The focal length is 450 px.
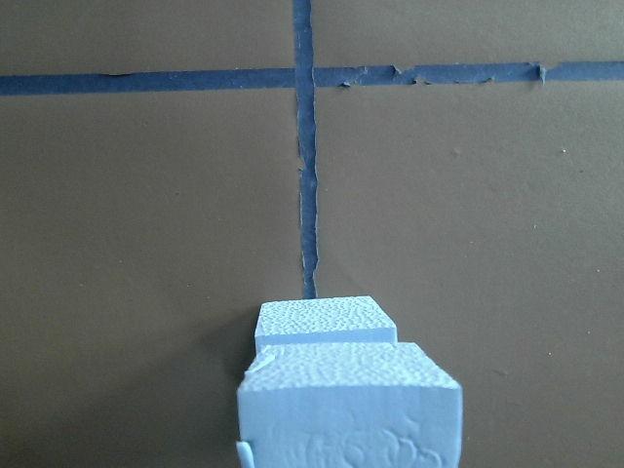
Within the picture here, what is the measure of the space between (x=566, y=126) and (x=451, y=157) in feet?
0.215

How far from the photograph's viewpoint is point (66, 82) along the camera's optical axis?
0.231 meters

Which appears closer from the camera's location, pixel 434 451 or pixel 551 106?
pixel 434 451

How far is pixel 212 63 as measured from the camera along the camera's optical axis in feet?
0.767

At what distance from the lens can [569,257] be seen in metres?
0.252

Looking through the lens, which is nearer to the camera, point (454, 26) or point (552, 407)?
point (454, 26)

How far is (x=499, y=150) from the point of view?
0.245 metres

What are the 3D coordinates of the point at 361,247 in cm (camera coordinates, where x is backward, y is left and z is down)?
(-24.6, -2.6, 0.6)

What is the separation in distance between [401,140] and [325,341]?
11.7 cm

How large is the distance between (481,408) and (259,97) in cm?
21.0

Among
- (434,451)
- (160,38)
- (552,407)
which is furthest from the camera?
(552,407)

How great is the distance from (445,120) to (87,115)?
0.613ft

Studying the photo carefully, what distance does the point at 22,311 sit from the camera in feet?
0.787

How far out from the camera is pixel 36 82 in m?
0.231

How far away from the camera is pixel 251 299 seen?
245mm

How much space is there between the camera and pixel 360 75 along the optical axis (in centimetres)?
23.8

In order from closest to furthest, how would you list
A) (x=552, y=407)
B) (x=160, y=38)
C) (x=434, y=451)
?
(x=434, y=451) → (x=160, y=38) → (x=552, y=407)

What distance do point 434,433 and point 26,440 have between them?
0.229 m

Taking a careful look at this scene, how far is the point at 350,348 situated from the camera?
0.531ft

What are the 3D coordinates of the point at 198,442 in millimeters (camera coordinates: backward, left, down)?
(-250, 63, 113)

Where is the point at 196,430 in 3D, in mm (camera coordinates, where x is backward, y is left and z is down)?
(-250, 64, 107)

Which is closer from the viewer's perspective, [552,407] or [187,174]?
[187,174]

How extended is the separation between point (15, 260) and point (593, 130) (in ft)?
1.042
